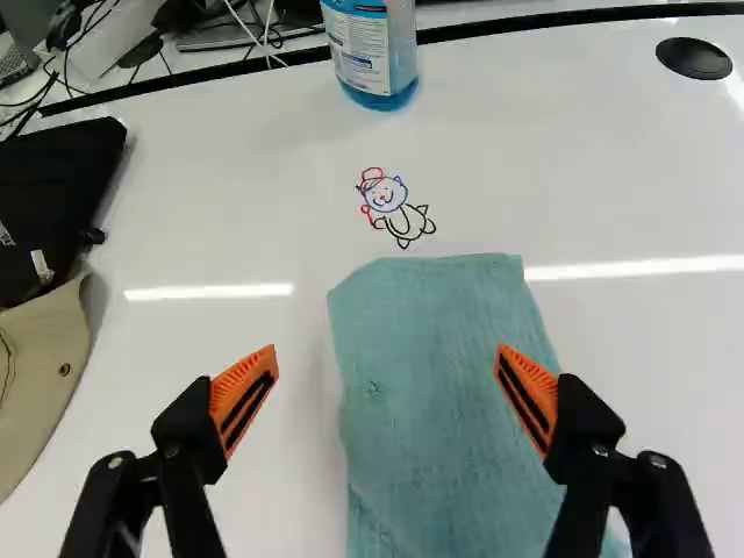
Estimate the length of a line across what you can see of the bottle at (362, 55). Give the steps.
Actual size ≈ 10.0 cm
Opposite edges: (331, 55), (416, 55)
Size in the image = 416 − 331 = 85 px
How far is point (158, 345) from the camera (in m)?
0.26
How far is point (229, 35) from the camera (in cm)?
43.7
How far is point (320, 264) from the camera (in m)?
0.28
